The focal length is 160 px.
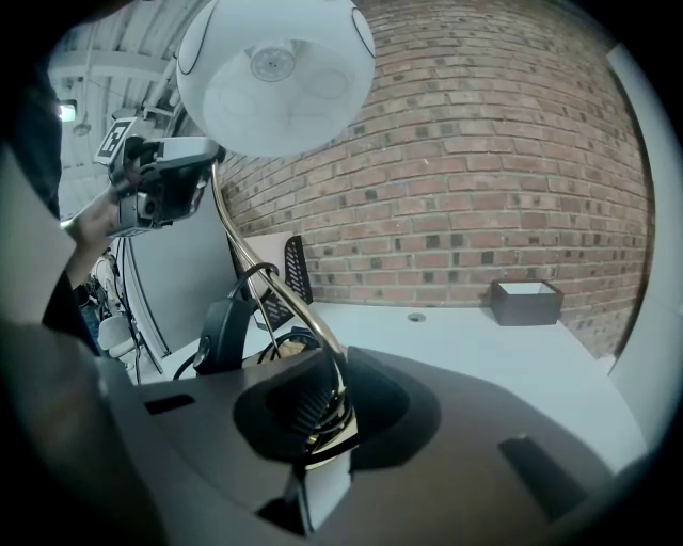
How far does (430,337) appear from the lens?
1.256 feet

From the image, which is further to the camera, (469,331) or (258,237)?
(258,237)

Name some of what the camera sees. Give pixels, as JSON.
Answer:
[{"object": "globe", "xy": [276, 74]}]

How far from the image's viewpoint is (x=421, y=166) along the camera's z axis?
417 mm

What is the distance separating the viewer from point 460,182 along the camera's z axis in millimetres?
383

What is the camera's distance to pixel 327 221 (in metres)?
0.595

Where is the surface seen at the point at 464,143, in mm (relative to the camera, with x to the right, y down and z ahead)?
(367, -386, 337)

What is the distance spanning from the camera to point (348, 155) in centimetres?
48.9

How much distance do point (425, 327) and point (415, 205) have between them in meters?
0.374

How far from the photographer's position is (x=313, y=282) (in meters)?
0.704

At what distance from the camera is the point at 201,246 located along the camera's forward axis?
644mm

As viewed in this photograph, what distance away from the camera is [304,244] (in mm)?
666

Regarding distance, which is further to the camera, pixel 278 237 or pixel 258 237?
pixel 278 237

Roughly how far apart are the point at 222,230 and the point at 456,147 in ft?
3.578

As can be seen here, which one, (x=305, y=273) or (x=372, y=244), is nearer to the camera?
(x=372, y=244)

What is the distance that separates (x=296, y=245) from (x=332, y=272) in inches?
7.26

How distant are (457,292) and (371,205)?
1.362 ft

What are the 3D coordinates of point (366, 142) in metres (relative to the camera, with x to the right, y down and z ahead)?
(0.080, -0.434, 0.453)
